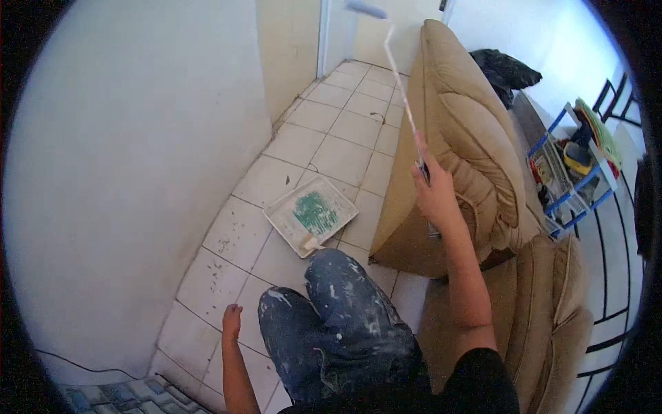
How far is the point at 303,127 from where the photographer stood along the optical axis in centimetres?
130.1

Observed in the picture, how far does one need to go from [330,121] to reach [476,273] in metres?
1.299

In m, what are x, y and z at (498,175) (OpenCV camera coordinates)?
(0.312, -0.057, 0.291)

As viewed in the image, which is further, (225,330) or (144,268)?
(144,268)

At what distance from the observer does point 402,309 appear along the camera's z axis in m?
0.844

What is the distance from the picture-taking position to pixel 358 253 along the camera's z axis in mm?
924

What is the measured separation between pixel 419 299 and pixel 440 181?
2.574 ft

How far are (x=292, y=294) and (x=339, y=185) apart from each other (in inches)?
24.16

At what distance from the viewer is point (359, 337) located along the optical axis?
0.424 m

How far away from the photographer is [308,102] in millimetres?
1430

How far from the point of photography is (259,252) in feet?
2.924

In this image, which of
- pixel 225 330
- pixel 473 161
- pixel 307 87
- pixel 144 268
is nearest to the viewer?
pixel 473 161

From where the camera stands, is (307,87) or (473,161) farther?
(307,87)

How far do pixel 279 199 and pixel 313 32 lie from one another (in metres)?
1.326

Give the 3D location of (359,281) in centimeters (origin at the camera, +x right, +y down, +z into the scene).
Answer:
(7.7, 18.6, 49.8)

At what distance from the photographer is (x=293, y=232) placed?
923mm

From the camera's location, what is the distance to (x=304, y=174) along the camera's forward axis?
110.4 cm

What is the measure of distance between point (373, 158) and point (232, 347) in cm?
113.6

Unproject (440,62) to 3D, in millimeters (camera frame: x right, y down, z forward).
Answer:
(317, -405, 432)

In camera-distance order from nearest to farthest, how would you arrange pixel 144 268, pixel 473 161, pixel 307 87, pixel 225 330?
pixel 473 161
pixel 225 330
pixel 144 268
pixel 307 87

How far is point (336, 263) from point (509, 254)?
1.705ft

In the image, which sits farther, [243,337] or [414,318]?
[414,318]

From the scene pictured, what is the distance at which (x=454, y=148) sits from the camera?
0.322m
